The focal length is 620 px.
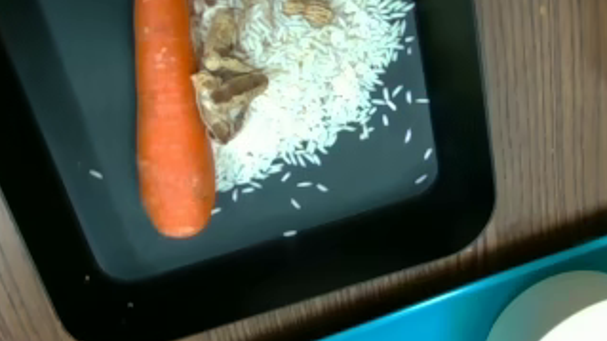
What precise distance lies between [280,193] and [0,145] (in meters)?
0.119

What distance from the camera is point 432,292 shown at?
329mm

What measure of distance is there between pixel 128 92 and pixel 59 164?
43mm

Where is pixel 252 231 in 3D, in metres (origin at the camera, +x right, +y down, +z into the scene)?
(-0.024, 0.029, 0.293)

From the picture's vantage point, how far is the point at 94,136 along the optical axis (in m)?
0.263

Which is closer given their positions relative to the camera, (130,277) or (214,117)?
(214,117)

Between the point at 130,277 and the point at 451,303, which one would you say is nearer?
the point at 130,277

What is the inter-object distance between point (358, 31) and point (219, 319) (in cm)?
13.8

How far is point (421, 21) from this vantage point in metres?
0.269

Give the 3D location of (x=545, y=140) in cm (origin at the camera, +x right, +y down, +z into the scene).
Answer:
(12.1, -1.5, 30.8)

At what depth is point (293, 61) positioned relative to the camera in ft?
0.821

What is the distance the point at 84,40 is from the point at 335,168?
122 millimetres

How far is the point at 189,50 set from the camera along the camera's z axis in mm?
237

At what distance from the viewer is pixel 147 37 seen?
0.764 feet

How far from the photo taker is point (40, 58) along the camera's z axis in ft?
0.811

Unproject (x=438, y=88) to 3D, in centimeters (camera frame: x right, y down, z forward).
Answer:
(6.1, -3.7, 27.7)

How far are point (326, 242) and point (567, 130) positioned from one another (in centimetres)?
13.4

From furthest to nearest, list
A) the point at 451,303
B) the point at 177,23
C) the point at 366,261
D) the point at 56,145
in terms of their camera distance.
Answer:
the point at 451,303
the point at 366,261
the point at 56,145
the point at 177,23

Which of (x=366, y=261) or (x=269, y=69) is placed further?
(x=366, y=261)

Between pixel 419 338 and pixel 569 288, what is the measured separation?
8.2cm

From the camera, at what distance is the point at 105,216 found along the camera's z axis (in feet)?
0.906

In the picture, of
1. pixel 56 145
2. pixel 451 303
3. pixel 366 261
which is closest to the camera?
pixel 56 145

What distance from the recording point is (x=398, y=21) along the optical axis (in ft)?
0.879
